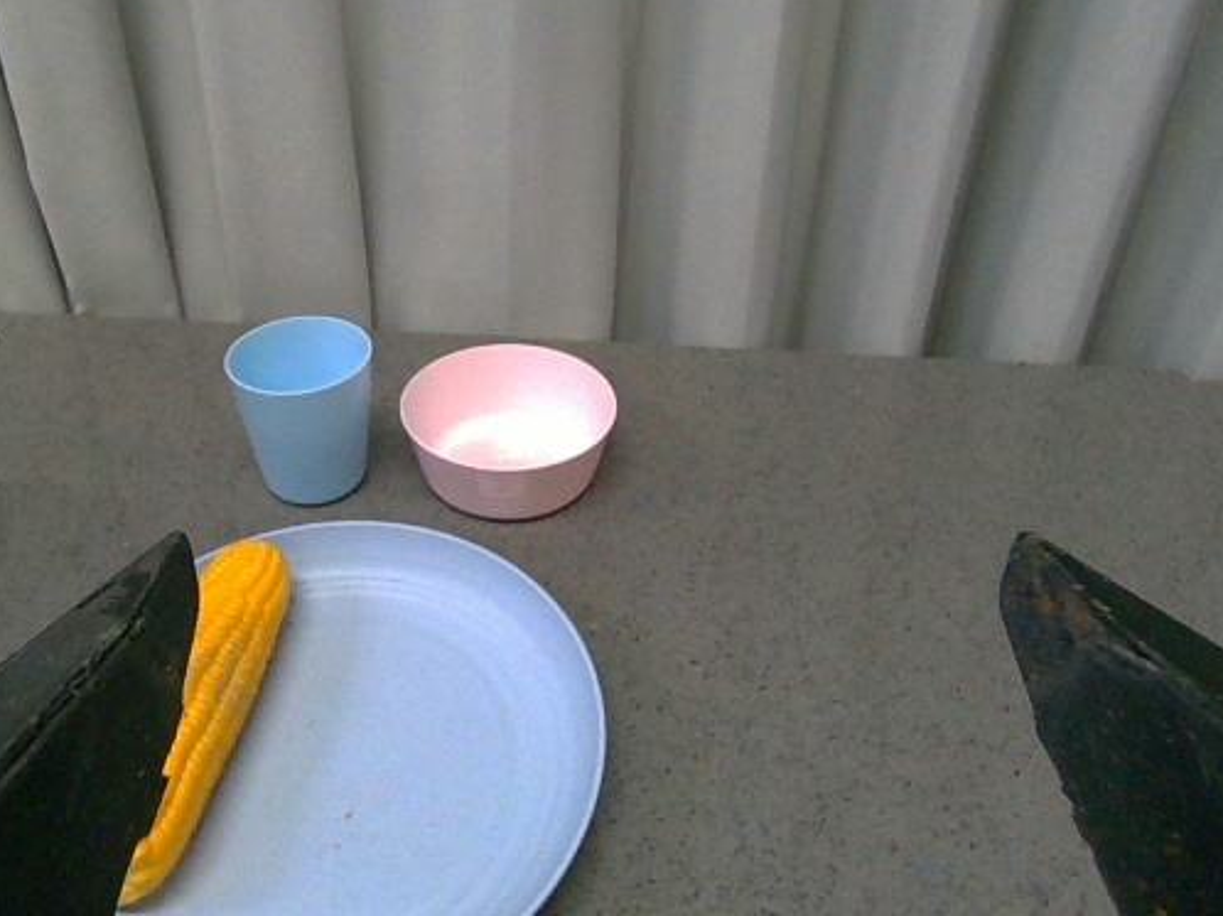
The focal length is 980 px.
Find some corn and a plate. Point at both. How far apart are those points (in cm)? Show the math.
Corn: pixel (244, 585), depth: about 42.5 cm
Plate: pixel (413, 769), depth: about 39.1 cm
Gap across the image: about 10.1 cm
Depth gap = 42.5 - 39.1 = 3.4 cm
Distance = sqrt(gap across the image^2 + depth gap^2) = sqrt(10.1^2 + 3.4^2) = 10.7 cm
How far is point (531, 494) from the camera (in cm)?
51.3
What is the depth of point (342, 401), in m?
0.501
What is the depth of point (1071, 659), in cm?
8.8
